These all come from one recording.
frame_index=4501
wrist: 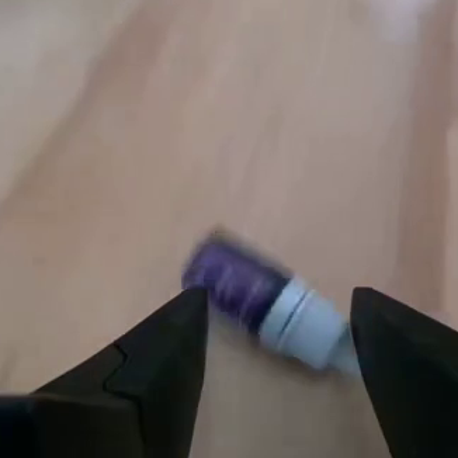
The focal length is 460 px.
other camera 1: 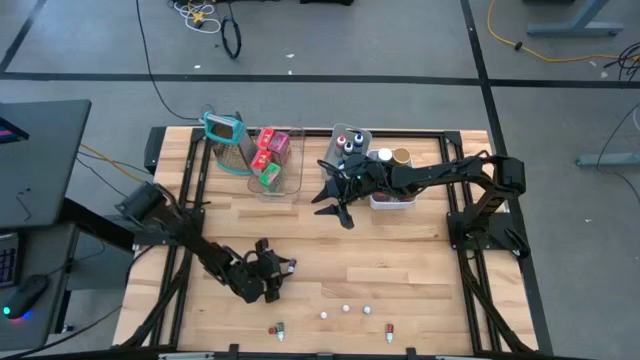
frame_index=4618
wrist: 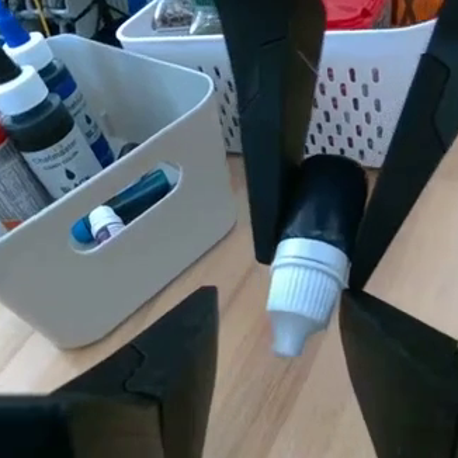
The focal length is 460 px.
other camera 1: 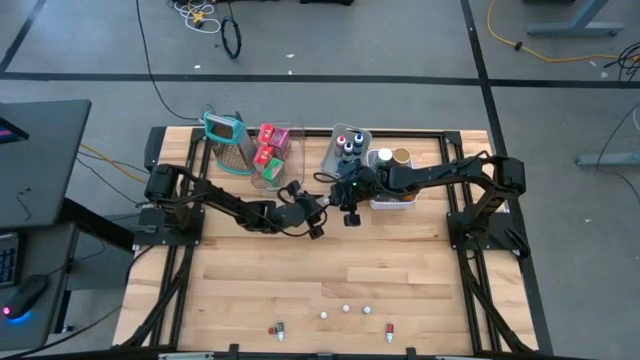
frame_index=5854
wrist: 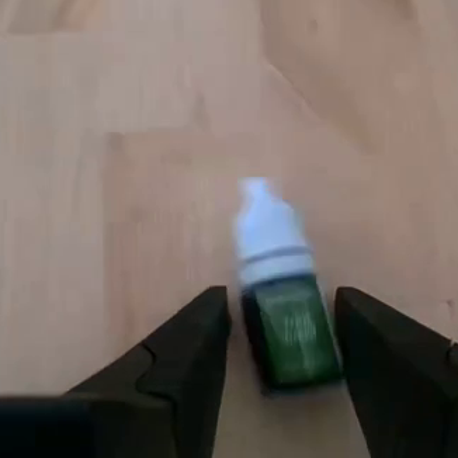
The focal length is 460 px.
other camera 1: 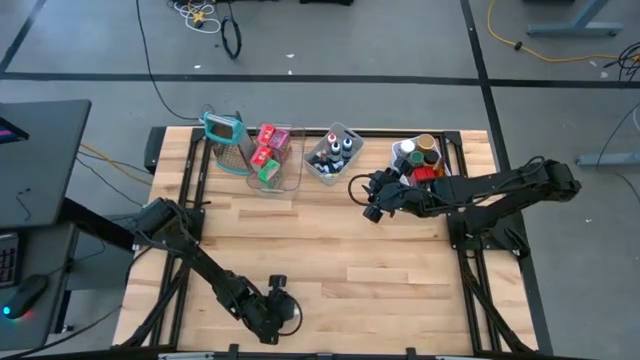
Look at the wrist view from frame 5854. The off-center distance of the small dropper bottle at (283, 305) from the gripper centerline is 0.001 metres left.
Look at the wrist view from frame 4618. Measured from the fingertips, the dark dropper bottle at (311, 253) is 0.018 metres away.
